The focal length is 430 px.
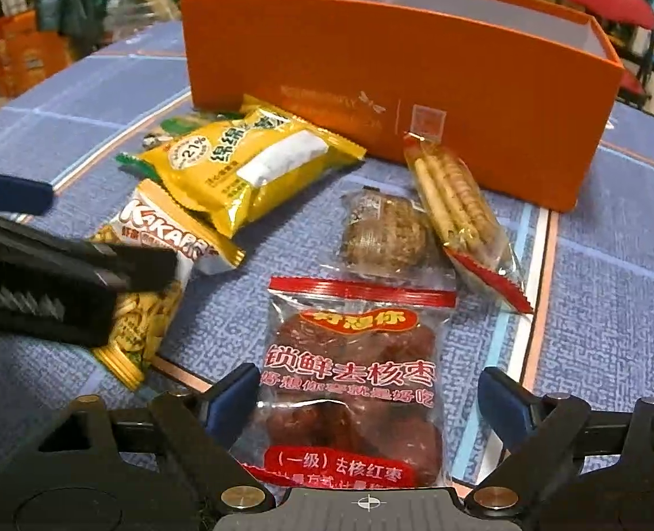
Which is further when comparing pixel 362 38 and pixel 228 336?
pixel 362 38

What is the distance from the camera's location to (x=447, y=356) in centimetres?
17.1

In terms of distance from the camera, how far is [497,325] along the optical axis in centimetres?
18.1

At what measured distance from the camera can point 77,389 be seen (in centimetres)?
16.2

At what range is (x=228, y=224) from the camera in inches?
7.71

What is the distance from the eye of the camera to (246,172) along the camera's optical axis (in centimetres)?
21.0

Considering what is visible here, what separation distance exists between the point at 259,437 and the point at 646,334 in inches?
7.46

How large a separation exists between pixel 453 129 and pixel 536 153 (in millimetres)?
50

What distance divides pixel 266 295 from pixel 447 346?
0.084m

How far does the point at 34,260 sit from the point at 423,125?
0.215 meters

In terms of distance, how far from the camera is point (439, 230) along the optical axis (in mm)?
187

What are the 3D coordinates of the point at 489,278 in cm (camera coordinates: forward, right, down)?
(17.5, 6.9, 0.5)

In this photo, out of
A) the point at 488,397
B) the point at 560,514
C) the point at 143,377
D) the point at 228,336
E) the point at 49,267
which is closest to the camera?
the point at 560,514

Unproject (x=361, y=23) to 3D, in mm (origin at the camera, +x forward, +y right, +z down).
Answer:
(211, 16, -135)

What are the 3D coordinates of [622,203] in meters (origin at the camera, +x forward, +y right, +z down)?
(0.247, 0.205, -0.045)

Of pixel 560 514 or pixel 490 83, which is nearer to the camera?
pixel 560 514

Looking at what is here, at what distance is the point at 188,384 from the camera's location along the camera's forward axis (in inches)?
6.44

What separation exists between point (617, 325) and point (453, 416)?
0.103 meters

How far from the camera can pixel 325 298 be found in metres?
0.177

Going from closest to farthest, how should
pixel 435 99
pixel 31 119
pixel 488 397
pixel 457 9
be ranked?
pixel 488 397 < pixel 435 99 < pixel 457 9 < pixel 31 119

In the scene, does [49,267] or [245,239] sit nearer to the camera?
[49,267]

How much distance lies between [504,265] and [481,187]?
9.1 cm

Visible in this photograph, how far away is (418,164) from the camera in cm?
21.6
